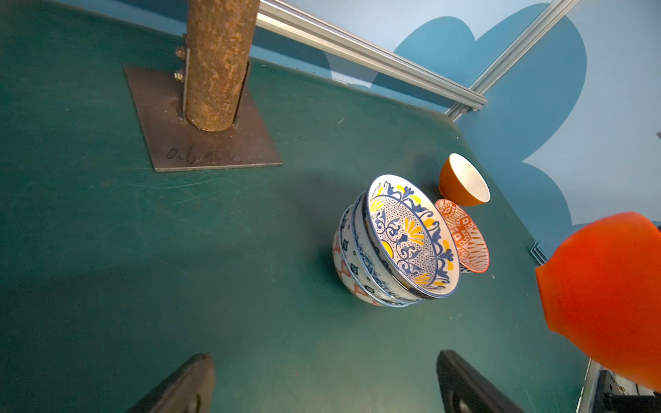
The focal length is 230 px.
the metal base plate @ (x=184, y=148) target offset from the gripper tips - 148 millimetres left; 42 millimetres up; 186 millimetres forward
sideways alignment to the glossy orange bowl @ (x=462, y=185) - 249 millimetres right
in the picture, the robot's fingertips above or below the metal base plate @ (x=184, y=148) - below
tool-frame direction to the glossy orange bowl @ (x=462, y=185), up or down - down
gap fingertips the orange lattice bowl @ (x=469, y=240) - 355 millimetres
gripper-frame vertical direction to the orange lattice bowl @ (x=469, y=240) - down
